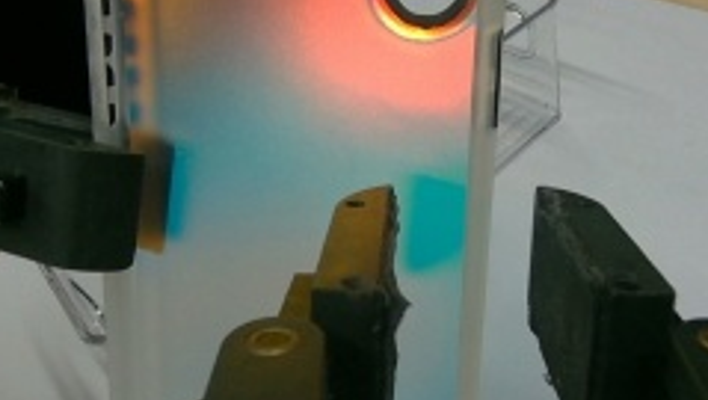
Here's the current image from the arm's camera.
Operator: I'd like the distance from the camera to the spot at pixel column 697, row 45. Answer in a sentence.
Robot: The z-distance from the camera to the spot at pixel column 697, row 45 is 36cm.
Operator: Say the depth of the spot at pixel column 158, row 277. Answer in a sentence.
Robot: The image puts the spot at pixel column 158, row 277 at a depth of 16cm.
Operator: Would you say the spot at pixel column 599, row 315 sits under 9cm away from the camera?
Robot: Yes.
Operator: Which has the lower depth value, the spot at pixel column 620, row 398 or the spot at pixel column 513, row 374? Answer in a sentence.
Robot: Between the spot at pixel column 513, row 374 and the spot at pixel column 620, row 398, the nearer to the camera turns out to be the spot at pixel column 620, row 398.
